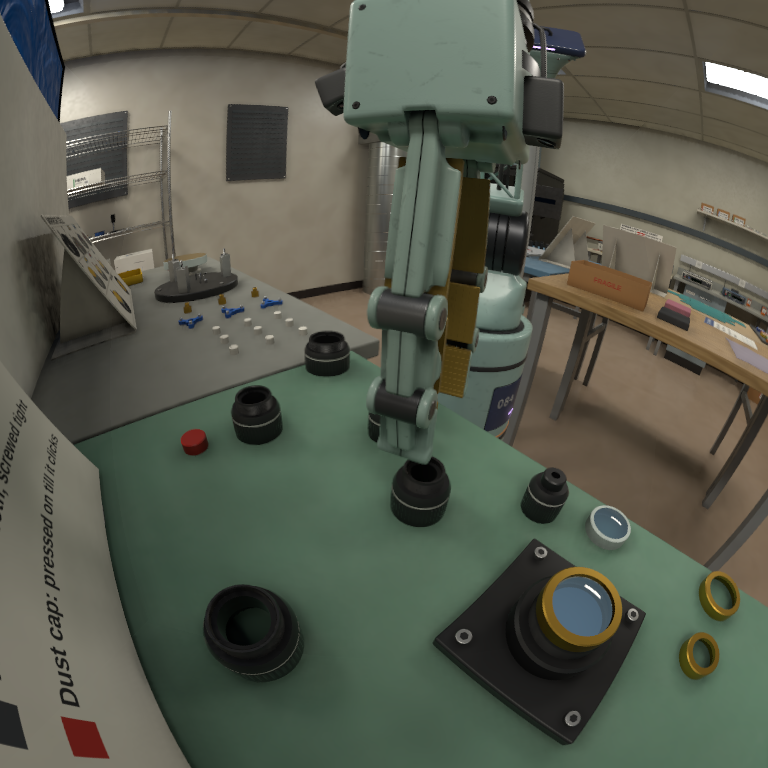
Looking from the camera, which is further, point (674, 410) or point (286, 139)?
point (286, 139)

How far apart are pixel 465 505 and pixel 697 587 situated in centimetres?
22.9

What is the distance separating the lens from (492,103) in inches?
4.05

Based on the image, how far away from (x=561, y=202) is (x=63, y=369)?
3.867 meters

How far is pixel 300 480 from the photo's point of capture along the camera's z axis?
0.934 feet

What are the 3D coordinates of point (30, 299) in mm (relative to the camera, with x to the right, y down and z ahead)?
(-659, -158, 397)

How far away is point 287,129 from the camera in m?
2.642

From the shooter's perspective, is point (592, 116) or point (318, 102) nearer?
point (318, 102)

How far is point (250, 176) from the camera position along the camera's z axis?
2645mm

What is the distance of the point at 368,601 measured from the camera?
7.63 inches

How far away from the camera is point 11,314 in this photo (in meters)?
0.306

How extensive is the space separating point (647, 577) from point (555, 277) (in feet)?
4.112

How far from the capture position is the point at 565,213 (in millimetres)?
3884

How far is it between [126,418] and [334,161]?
3.673 metres

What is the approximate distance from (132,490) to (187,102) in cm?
331.9

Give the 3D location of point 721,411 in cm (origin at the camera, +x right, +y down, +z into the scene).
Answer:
(299.7, 24.4, 206.4)

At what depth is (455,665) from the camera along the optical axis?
0.509 ft

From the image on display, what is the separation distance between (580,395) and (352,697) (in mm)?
2469

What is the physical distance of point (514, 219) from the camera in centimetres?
58.1

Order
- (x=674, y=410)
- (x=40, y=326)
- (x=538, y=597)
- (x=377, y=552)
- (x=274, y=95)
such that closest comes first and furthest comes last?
1. (x=538, y=597)
2. (x=377, y=552)
3. (x=40, y=326)
4. (x=674, y=410)
5. (x=274, y=95)

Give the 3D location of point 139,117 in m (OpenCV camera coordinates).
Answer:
(-1.984, -2.163, 1.741)

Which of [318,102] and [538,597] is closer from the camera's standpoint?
[538,597]

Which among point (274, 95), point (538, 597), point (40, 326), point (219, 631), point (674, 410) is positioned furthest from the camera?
point (274, 95)
